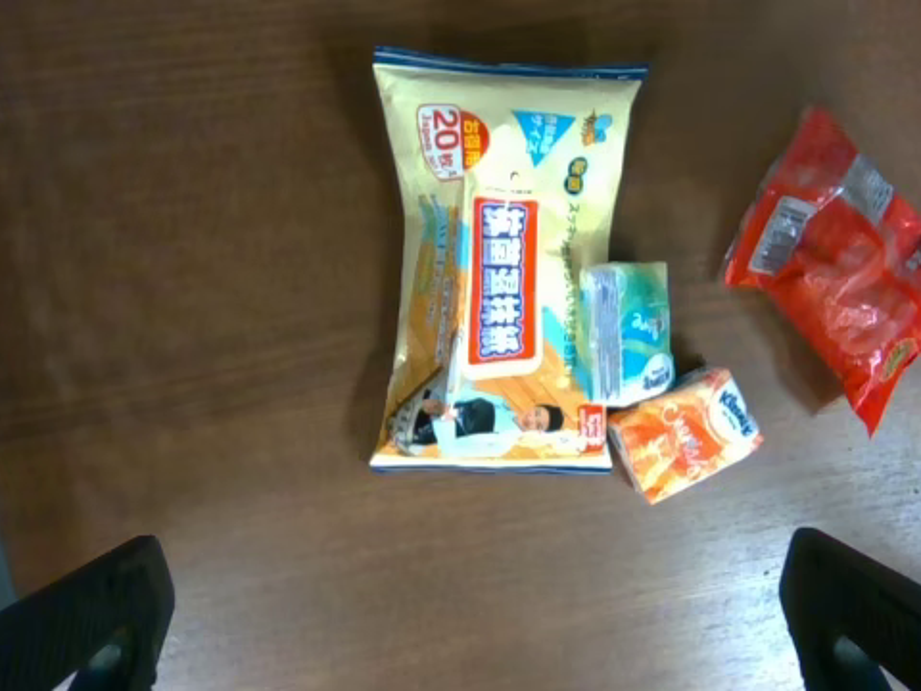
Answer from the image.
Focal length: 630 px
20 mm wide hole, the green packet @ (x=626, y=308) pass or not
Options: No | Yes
No
